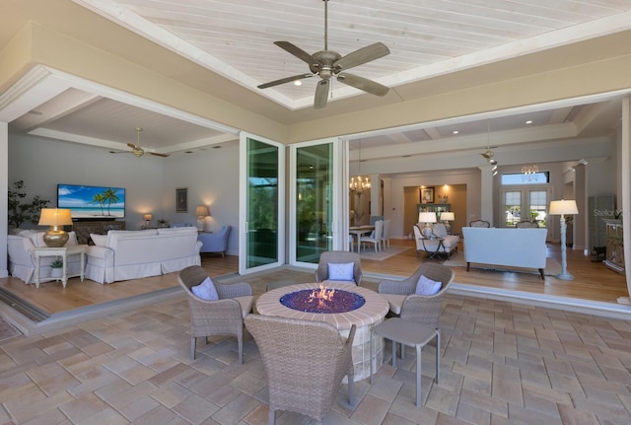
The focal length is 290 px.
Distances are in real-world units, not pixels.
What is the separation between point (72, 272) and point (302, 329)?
5.55m

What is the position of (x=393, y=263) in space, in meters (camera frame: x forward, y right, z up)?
(7.27, 1.94, -1.27)

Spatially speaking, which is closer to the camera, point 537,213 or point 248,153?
point 248,153

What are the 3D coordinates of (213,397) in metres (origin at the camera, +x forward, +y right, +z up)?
(2.11, -0.73, -1.33)

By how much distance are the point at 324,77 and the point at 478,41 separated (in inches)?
91.5

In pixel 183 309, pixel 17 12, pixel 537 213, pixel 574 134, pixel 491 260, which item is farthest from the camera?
pixel 537 213

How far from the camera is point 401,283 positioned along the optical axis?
3.32 meters

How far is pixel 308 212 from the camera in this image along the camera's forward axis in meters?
6.60

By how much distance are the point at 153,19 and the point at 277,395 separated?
12.8 feet

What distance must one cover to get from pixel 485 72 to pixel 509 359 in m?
3.66

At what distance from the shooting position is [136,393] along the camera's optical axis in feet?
7.04

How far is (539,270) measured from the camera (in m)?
5.63

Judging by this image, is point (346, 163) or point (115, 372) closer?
point (115, 372)

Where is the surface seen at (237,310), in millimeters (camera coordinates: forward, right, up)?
(2605, -695, -865)

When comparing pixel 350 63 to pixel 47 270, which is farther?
pixel 47 270

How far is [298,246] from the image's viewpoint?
6676 mm

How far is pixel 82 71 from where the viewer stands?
134 inches

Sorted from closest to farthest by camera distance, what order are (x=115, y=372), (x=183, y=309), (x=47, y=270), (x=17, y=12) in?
(x=115, y=372), (x=17, y=12), (x=183, y=309), (x=47, y=270)

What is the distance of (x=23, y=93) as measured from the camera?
381cm

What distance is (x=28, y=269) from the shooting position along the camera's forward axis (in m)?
4.91

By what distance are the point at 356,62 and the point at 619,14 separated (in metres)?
3.01

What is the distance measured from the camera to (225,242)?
26.4ft

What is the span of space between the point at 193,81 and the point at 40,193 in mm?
6454
